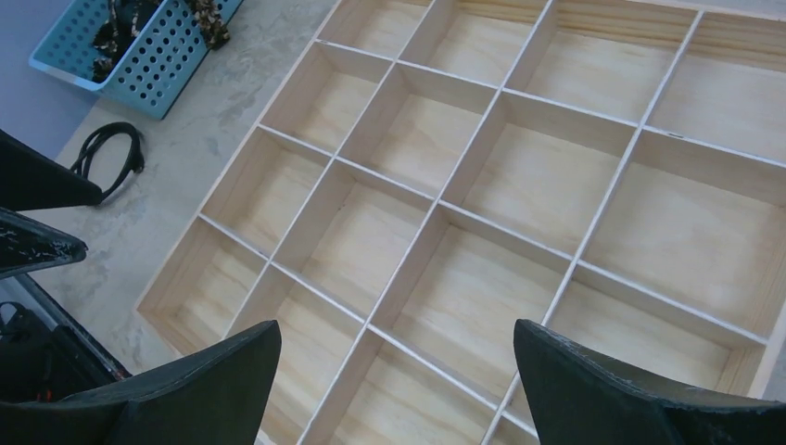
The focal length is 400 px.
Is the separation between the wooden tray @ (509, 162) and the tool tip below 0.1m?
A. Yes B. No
B
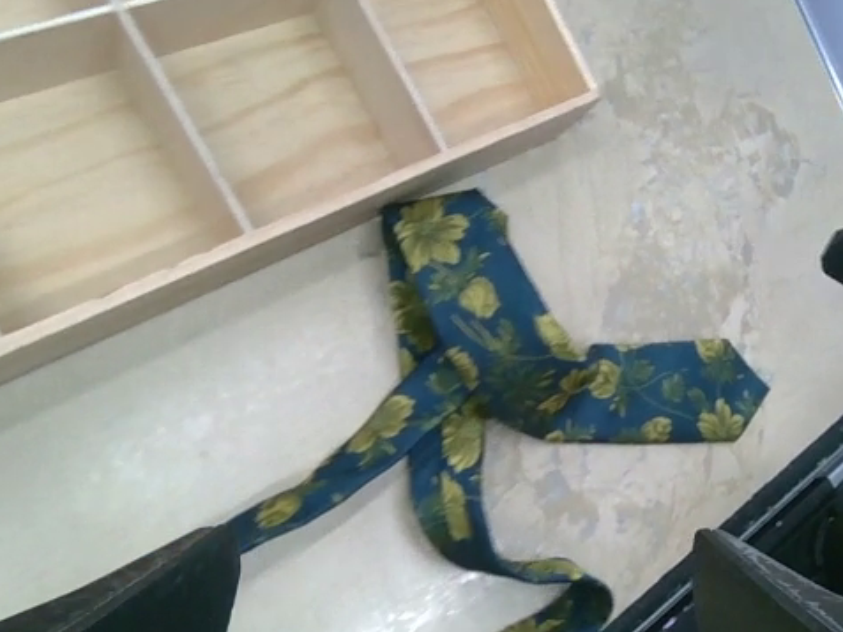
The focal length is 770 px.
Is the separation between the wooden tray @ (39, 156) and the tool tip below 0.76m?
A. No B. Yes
B
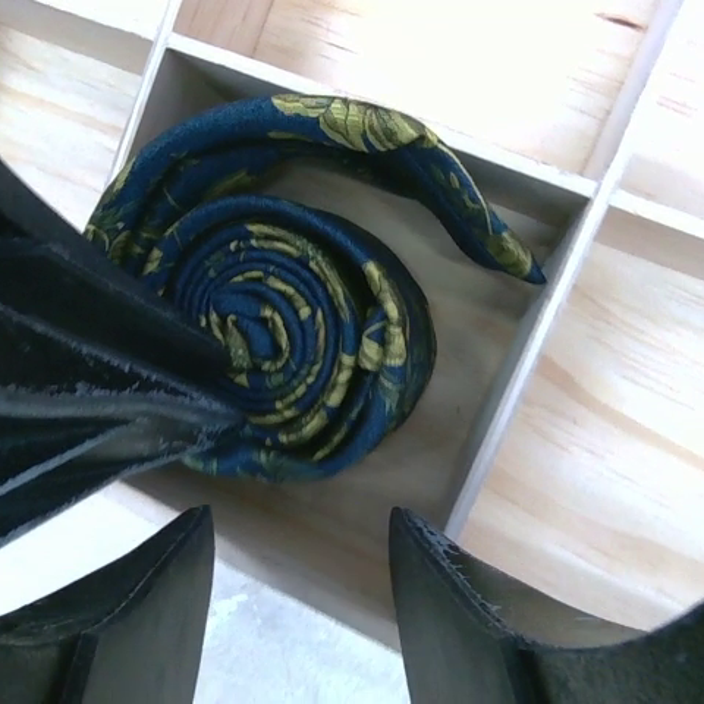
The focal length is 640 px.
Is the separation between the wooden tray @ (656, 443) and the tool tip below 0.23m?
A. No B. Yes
B
